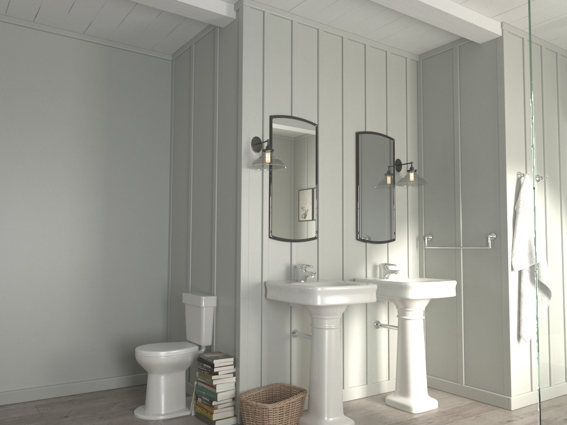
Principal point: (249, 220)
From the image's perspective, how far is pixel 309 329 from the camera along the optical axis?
3446mm

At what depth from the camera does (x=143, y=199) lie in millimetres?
4055

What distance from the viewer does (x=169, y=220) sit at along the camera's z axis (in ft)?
13.7

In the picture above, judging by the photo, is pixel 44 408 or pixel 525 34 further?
pixel 525 34

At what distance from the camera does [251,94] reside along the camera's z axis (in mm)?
3265

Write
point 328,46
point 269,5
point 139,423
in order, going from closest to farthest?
point 139,423, point 269,5, point 328,46

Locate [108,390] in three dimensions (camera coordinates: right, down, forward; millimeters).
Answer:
(-1099, 1326, 3809)

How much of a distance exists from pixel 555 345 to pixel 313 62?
264cm

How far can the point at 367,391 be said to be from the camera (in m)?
3.70

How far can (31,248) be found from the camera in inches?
141

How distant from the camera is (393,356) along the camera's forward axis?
3.89 m

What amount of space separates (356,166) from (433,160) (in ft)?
2.49

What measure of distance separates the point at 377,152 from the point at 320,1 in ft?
4.00

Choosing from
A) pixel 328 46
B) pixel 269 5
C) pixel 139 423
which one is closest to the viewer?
pixel 139 423

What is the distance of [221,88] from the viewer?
3481mm

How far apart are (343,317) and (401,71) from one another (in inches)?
83.0

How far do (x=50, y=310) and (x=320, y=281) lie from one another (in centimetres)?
199

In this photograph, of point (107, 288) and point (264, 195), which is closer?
point (264, 195)

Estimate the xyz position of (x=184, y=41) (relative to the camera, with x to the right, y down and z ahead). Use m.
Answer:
(-0.52, -1.44, 3.96)

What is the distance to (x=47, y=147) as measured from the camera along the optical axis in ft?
12.0

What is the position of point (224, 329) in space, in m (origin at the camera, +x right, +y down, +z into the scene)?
(-0.17, 0.74, 3.32)

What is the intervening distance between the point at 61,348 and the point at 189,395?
1024 millimetres
